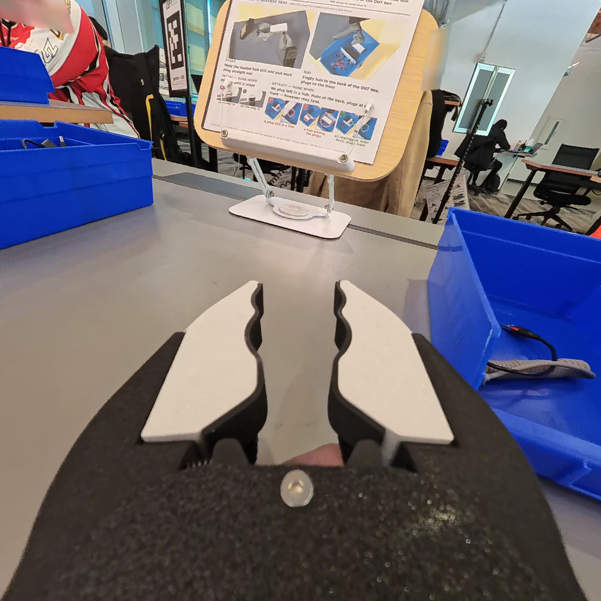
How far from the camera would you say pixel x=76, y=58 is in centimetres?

Pixel x=76, y=58 sits about 92.1 centimeters away.

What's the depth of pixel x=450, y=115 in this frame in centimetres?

Estimated at 462.6 centimeters.

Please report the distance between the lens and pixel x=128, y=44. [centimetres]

483.6 centimeters, roughly.

